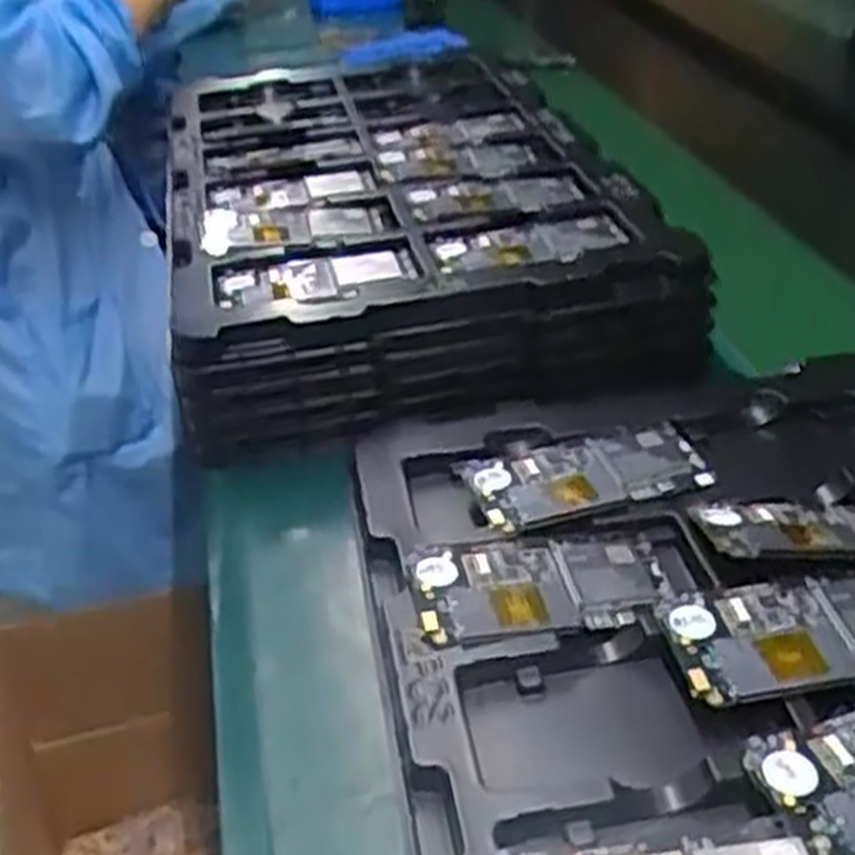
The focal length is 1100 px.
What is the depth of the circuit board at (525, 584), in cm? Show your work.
Edge pixels: (413, 601), (666, 571)
Real span ≈ 12.4 cm
Apparent span = √((666 − 413)² + (601 − 571)²) = 255 px
Distance from the camera = focal length × real span / apparent span = 1100 × 12.4 / 255 = 53.5 cm
